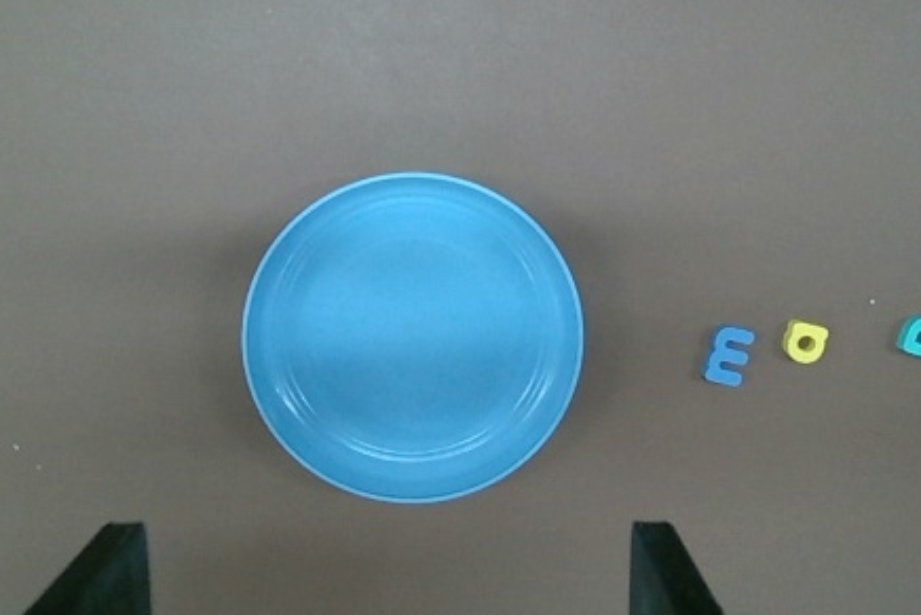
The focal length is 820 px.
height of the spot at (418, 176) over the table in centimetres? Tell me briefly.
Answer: Measured up from the table, the spot at (418, 176) is at 2.1 cm.
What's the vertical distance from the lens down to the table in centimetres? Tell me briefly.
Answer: The lens's height over the table is 48.5 cm.
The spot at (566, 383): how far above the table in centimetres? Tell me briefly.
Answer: Measured up from the table, the spot at (566, 383) is at 2.0 cm.
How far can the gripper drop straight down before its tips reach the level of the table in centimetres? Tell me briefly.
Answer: The tool tip's height over the table is 33.2 cm.
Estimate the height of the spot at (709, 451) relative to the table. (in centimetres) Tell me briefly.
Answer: Measured up from the table, the spot at (709, 451) is at 0.0 cm.
